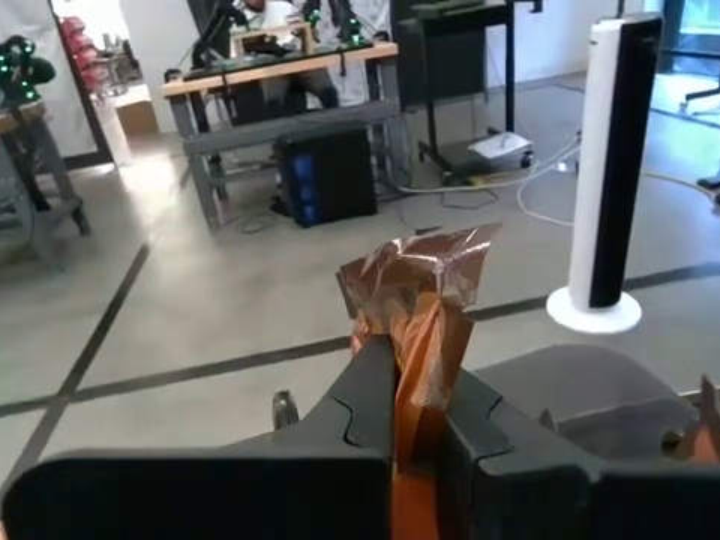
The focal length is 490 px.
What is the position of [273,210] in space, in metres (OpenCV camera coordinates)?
(-0.524, -0.357, 2.917)

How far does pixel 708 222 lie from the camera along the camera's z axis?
214.4 cm

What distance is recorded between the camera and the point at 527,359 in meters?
0.205

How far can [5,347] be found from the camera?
202.3 cm

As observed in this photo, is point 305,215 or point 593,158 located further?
point 305,215

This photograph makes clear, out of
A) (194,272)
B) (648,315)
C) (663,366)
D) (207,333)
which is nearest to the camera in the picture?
(663,366)

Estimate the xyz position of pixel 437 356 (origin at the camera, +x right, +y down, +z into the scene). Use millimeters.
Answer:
(12, 14, 79)

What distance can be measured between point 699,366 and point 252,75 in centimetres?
218.0

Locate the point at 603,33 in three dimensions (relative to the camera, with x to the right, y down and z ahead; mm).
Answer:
(551, -535, 1122)

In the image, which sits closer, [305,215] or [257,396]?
[257,396]

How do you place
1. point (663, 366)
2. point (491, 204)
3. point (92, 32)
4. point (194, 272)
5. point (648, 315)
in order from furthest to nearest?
point (92, 32), point (491, 204), point (194, 272), point (648, 315), point (663, 366)

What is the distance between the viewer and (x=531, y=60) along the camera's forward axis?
14.430 ft

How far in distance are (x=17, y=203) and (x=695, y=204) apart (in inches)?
131.71

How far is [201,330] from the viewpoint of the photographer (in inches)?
75.14

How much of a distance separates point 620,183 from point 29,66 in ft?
10.245

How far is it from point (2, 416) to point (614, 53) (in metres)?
2.138

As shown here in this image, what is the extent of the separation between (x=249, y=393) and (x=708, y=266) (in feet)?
5.671

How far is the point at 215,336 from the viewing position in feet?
6.112

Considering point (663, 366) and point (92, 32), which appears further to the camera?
point (92, 32)

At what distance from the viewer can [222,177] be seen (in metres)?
2.828

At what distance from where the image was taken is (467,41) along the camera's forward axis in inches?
129.69

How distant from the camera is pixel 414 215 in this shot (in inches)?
101.68

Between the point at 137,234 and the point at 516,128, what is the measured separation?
107.05 inches
